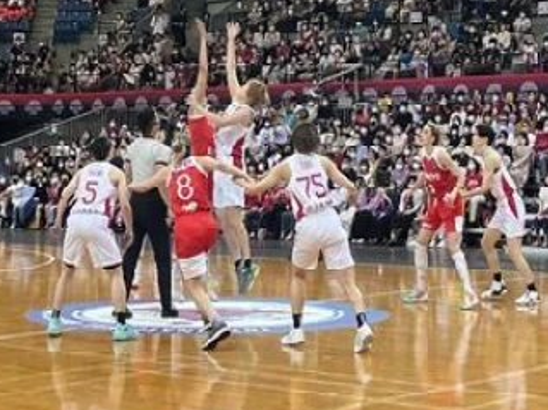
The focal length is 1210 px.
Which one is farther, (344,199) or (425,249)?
(344,199)

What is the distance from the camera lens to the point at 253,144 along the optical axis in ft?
91.6

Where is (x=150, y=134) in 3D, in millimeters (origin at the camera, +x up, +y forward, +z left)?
(660, 11331, 1157)

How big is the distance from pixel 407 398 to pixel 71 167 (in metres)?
25.2

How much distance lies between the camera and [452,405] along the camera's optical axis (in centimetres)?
752

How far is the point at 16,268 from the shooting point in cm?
1830

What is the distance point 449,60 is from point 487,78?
2.13 meters

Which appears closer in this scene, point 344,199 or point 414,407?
point 414,407

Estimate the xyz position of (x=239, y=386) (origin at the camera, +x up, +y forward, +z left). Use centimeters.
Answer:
(-123, 821, 23)

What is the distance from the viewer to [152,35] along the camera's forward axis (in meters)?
38.5

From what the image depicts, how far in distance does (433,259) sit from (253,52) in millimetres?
15523

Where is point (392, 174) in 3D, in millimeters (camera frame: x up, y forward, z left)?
(628, 24468, -2411)

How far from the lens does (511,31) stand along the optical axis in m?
28.8

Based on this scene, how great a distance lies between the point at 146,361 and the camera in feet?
30.5

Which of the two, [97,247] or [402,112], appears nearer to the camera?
[97,247]

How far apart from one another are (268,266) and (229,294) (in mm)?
4160

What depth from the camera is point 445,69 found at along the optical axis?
92.1 ft

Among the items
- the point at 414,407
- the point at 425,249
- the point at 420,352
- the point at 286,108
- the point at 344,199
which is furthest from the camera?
the point at 286,108

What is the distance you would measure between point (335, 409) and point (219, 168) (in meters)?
3.05

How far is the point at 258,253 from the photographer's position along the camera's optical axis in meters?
21.7

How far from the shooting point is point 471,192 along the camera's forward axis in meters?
13.4

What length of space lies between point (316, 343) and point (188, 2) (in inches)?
1227

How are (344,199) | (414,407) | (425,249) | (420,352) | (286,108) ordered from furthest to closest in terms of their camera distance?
(286,108), (344,199), (425,249), (420,352), (414,407)
